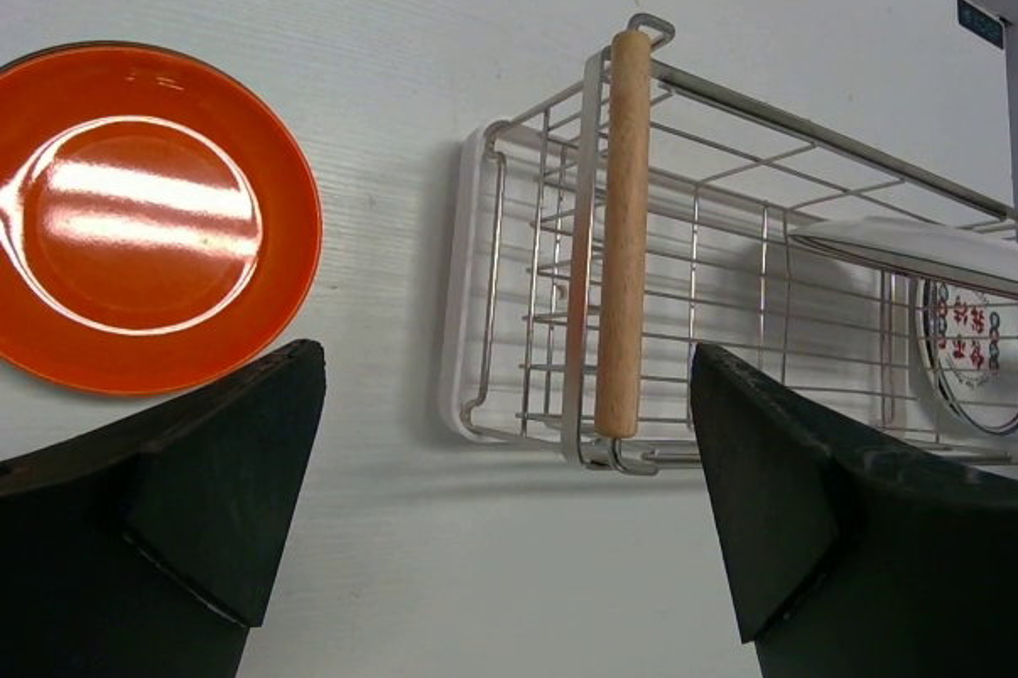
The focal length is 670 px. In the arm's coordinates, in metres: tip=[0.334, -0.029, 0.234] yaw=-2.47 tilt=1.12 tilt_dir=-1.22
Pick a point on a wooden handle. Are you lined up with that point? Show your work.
Wooden handle: pixel (632, 56)
Going straight down, the gripper lands at: (281, 367)
Gap right in the image ≈ 0.075 m
Gap up in the image ≈ 0.110 m
Image right, in the arm's axes = (cos(yaw), sin(yaw)) = (cos(-2.47), sin(-2.47)) = (-0.783, -0.622)
Image up, in the arm's axes = (-sin(yaw), cos(yaw)) = (0.622, -0.783)
Move = gap right × image right + gap up × image up = 0.075 × (-0.783, -0.622) + 0.110 × (0.622, -0.783) = (0.010, -0.133) m
New position = tip + move = (0.334, -0.029) + (0.010, -0.133) = (0.344, -0.162) m
Length of the move = √(0.010² + (-0.133)²) = 0.133 m
Lined up (within 0.02 m)? 0.133 ≥ 0.02, so no
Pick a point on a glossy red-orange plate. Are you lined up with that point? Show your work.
Glossy red-orange plate: pixel (162, 221)
Going straight down, the gripper lands at: (281, 367)
Gap right in the image ≈ -0.060 m
Gap up in the image ≈ 0.066 m
Image right, in the arm's axes = (cos(yaw), sin(yaw)) = (cos(-2.47), sin(-2.47)) = (-0.783, -0.622)
Image up, in the arm's axes = (-sin(yaw), cos(yaw)) = (0.622, -0.783)
Move = gap right × image right + gap up × image up = -0.060 × (-0.783, -0.622) + 0.066 × (0.622, -0.783) = (0.088, -0.014) m
New position = tip + move = (0.334, -0.029) + (0.088, -0.014) = (0.422, -0.043) m
Length of the move = √(0.088² + (-0.014)²) = 0.089 m
Lined up (within 0.02 m)? 0.089 ≥ 0.02, so no
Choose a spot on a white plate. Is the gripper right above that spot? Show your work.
White plate: pixel (895, 243)
Going straight down, the gripper lands at: (281, 367)
Gap right in the image ≈ 0.304 m
Gap up in the image ≈ 0.072 m
Image right, in the arm's axes = (cos(yaw), sin(yaw)) = (cos(-2.47), sin(-2.47)) = (-0.783, -0.622)
Image up, in the arm's axes = (-sin(yaw), cos(yaw)) = (0.622, -0.783)
Move = gap right × image right + gap up × image up = 0.304 × (-0.783, -0.622) + 0.072 × (0.622, -0.783) = (-0.193, -0.245) m
New position = tip + move = (0.334, -0.029) + (-0.193, -0.245) = (0.141, -0.274) m
Length of the move = √((-0.193)² + (-0.245)²) = 0.312 m
Lined up (within 0.02 m)? 0.312 ≥ 0.02, so no
